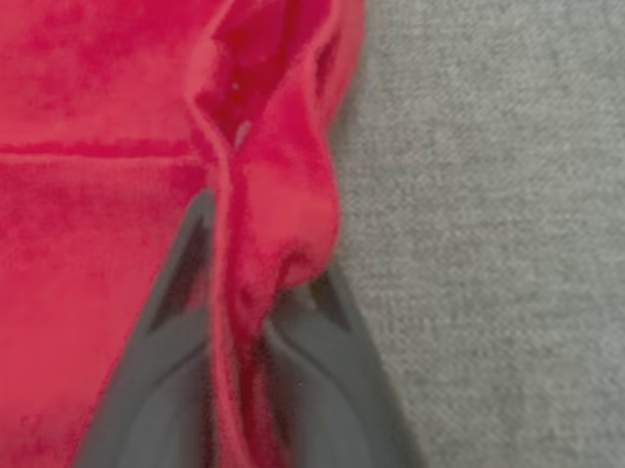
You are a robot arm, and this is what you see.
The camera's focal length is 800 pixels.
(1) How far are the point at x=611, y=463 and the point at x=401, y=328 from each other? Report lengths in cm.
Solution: 2.6 centimetres
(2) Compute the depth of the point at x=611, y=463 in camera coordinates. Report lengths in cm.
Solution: 8.9 centimetres
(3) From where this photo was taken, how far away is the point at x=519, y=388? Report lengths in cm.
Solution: 9.3 centimetres
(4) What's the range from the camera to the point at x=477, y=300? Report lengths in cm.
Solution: 9.8 centimetres
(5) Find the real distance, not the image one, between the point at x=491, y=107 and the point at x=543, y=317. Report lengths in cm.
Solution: 3.1 centimetres
